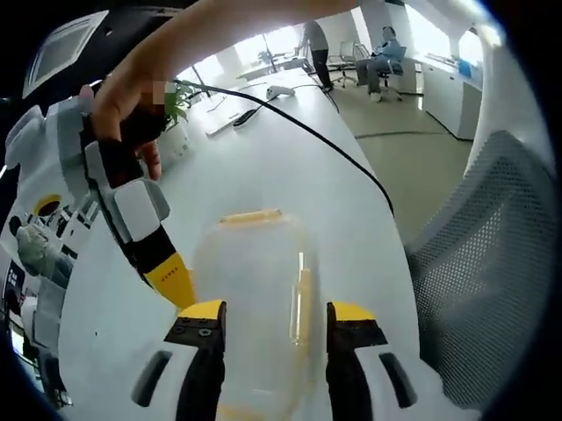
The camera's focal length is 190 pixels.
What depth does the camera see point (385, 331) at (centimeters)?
13.1
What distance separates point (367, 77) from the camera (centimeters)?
166.2
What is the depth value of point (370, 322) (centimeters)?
7.7
